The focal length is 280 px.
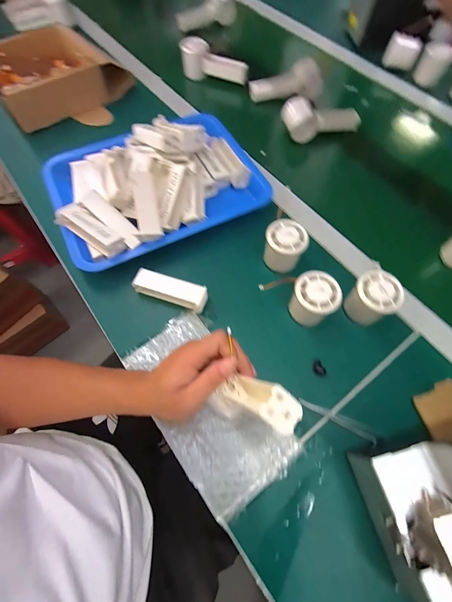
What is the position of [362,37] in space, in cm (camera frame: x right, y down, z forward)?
(33.5, -64.6, 68.5)

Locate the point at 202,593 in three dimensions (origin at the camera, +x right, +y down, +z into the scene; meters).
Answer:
(-0.032, 0.393, 0.374)

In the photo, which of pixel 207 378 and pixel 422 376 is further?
pixel 422 376

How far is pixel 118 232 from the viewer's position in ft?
1.359

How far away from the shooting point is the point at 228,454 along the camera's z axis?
1.078ft

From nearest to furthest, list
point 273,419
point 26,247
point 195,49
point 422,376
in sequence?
point 273,419, point 422,376, point 195,49, point 26,247

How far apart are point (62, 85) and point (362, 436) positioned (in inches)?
30.79

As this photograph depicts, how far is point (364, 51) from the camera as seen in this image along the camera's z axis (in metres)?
0.719

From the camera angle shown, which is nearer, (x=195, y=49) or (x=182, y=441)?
(x=182, y=441)

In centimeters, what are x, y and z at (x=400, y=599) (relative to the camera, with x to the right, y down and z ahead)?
(17.3, 29.7, 27.7)

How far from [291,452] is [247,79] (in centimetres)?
75.0

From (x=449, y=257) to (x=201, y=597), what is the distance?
609 mm

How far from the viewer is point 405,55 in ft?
2.116

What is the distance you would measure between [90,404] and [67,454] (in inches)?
3.19

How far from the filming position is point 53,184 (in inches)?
20.06

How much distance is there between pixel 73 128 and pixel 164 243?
15.53 inches

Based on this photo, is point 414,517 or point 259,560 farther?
point 259,560

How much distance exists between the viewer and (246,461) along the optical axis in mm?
327

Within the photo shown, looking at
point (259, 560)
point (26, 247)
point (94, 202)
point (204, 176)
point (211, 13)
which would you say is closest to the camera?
point (259, 560)

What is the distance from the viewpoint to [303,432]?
339 mm

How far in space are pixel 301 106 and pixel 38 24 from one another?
0.702m

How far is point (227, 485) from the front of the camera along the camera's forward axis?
317 mm

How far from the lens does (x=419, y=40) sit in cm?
62.7
